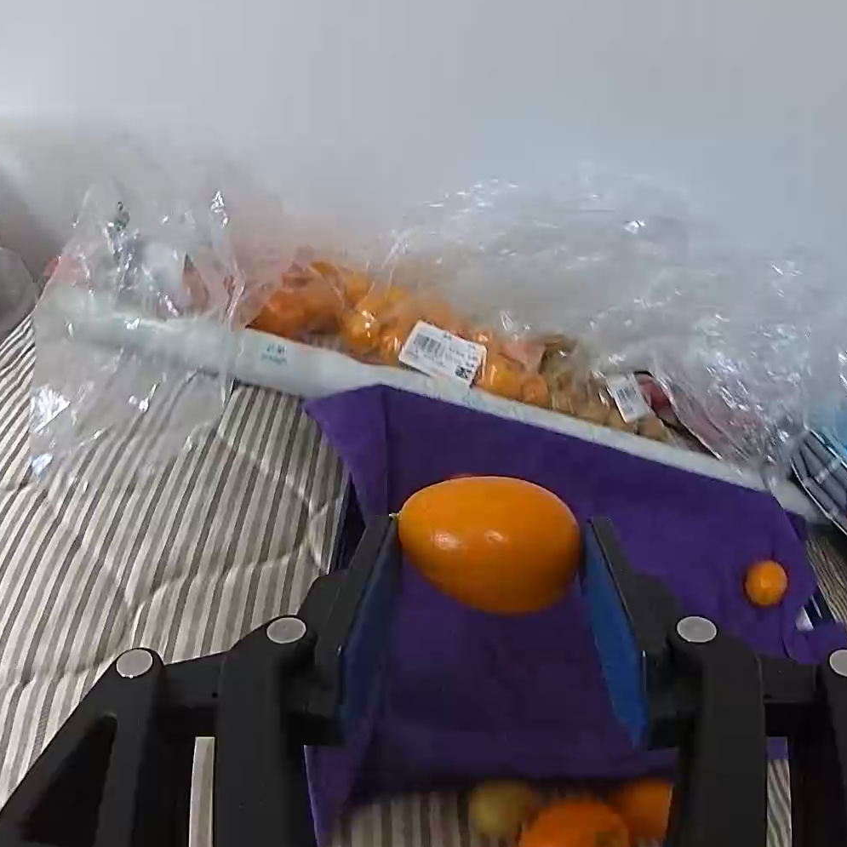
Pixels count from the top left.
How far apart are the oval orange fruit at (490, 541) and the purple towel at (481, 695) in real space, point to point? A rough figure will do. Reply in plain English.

Looks like 143mm.

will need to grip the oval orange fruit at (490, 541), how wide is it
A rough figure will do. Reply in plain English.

40mm, roughly.

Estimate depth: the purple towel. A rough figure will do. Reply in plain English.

It's roughly 206mm from the lens.

